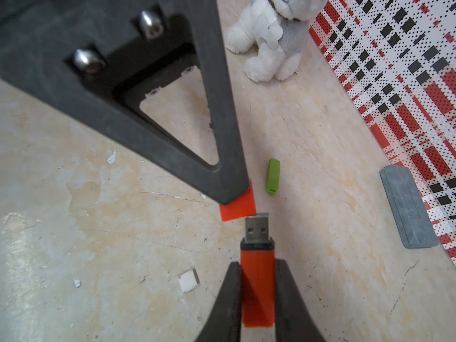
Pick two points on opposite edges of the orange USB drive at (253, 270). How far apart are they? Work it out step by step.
Physical size ≈ 1.5 cm
Edge pixels: (241, 270), (274, 270)
Size in the image = 274 − 241 = 33 px
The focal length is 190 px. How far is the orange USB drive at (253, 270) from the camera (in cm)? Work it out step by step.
Depth = focal length × physical size ÷ size in the image = 190 × 1.5 ÷ 33 = 8.6 cm
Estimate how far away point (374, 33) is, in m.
0.491
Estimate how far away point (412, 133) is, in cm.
47.8
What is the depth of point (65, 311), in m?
0.173
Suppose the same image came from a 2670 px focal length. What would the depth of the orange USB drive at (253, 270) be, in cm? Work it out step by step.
Depth = focal length × physical size ÷ size in the image = 2670 × 1.5 ÷ 33 = 121.4 cm
